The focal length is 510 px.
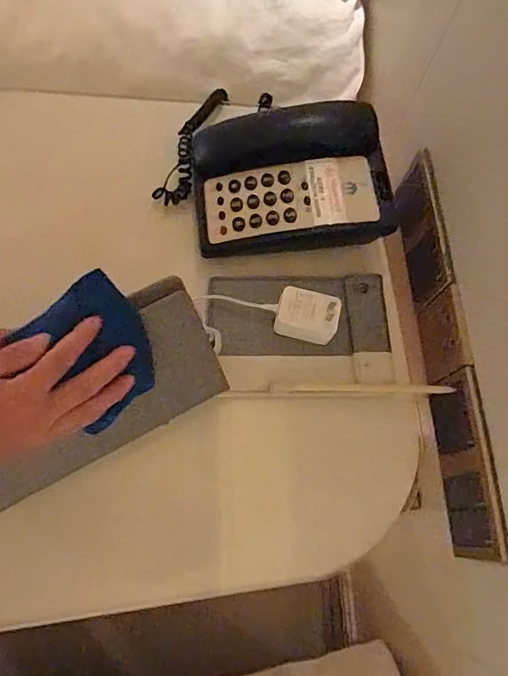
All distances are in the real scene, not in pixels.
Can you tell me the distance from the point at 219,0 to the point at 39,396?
2.030 ft

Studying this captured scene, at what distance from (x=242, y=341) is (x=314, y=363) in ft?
0.249

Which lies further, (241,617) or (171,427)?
(241,617)

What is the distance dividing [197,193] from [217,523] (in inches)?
13.66

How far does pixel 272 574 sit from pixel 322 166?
40.7 cm

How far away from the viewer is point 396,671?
2.063 feet

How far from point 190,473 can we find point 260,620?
0.548 metres

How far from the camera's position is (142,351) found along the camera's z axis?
40.4 centimetres

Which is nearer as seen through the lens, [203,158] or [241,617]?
[203,158]

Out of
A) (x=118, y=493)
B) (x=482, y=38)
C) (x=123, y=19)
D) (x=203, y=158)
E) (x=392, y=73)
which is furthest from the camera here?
(x=392, y=73)

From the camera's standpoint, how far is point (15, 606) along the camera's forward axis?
0.425 m

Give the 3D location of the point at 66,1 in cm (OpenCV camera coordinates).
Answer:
(-25.8, -46.3, 68.0)

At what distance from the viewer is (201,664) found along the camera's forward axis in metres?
0.857

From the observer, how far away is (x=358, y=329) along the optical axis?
0.525 meters

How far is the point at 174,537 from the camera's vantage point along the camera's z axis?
18.49 inches

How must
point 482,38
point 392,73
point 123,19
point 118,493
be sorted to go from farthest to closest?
point 392,73 > point 482,38 > point 123,19 > point 118,493

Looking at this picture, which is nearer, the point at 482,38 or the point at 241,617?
the point at 482,38

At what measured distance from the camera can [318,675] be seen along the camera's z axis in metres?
0.656

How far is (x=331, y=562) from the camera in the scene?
459mm

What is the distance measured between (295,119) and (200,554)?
45.0 cm

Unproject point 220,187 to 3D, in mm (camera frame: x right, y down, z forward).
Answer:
(-37, -163, 545)

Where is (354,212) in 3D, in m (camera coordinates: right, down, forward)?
(0.101, -0.127, 0.515)

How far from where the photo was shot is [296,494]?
1.598ft
